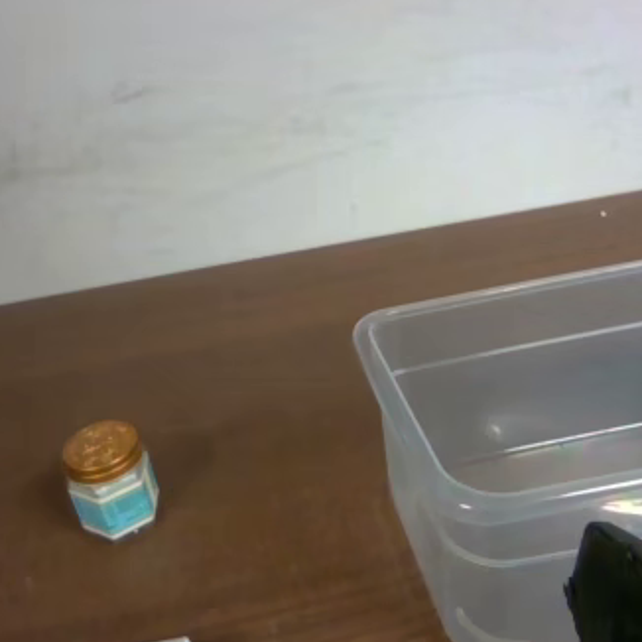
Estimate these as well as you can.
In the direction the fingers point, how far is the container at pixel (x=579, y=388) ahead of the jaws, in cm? approx. 22 centimeters
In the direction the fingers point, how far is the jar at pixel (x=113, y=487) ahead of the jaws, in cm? approx. 18 centimeters
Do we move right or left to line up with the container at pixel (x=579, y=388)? right
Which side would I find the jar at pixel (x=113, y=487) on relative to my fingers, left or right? left
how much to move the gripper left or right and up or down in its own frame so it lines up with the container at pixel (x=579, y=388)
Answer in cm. 16 centimeters right; 10 centimeters down
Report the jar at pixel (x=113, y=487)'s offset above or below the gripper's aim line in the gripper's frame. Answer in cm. 13 centimeters down
